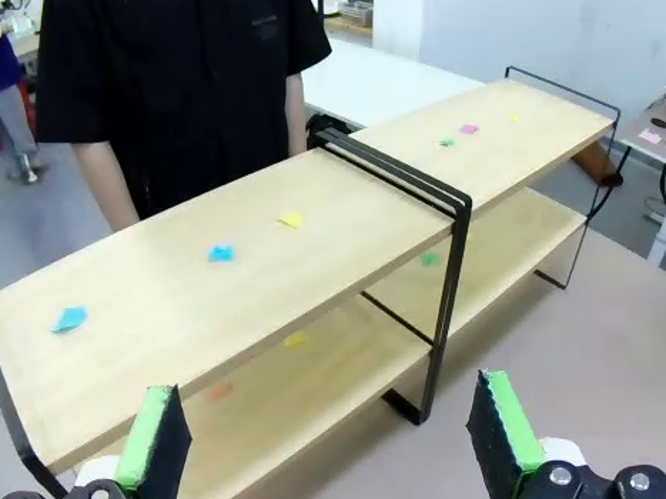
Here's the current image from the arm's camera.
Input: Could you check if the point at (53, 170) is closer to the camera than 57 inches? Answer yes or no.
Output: No
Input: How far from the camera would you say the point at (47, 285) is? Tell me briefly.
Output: 15.5 inches, roughly.
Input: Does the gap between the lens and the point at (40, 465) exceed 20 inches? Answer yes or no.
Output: No
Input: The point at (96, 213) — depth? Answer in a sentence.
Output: That's 99.9 inches.
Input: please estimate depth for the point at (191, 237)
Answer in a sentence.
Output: That's 17.5 inches.
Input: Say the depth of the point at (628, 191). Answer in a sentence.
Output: That's 109.8 inches.
